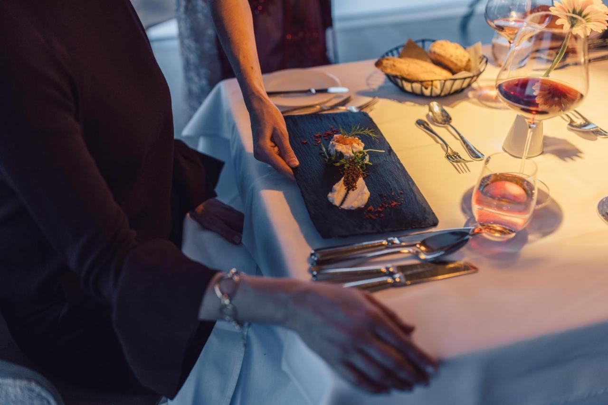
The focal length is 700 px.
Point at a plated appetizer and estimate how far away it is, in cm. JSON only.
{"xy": [350, 167], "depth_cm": 95.4}
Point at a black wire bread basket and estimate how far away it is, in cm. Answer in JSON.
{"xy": [433, 84], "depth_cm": 115.1}
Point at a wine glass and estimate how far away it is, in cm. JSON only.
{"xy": [545, 69], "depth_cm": 93.7}
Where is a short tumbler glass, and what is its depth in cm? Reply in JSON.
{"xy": [505, 196], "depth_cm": 87.6}
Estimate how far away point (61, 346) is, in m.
0.97
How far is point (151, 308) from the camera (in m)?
0.79
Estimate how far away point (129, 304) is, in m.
0.79
